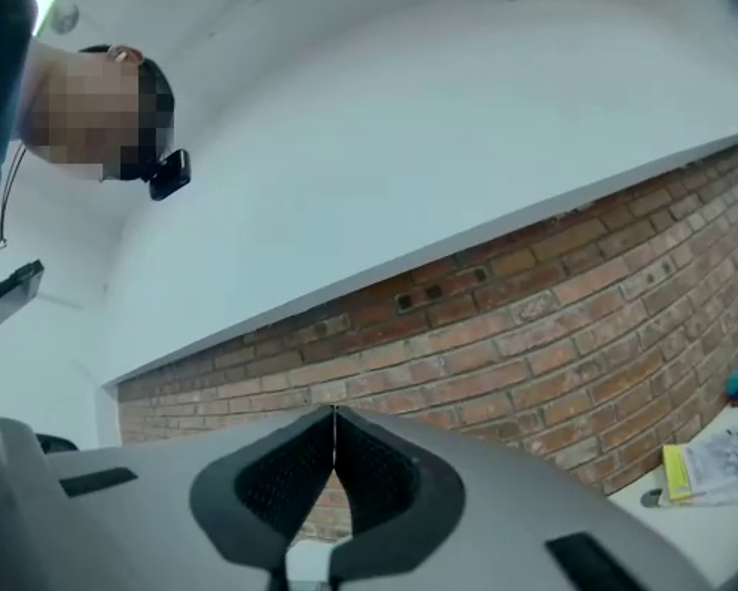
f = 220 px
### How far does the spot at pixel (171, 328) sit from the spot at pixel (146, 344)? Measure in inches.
11.3 in.

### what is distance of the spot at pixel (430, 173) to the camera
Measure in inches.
18.6 in.

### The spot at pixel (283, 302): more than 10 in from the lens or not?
Yes.

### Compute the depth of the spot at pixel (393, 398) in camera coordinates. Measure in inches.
20.2 in.

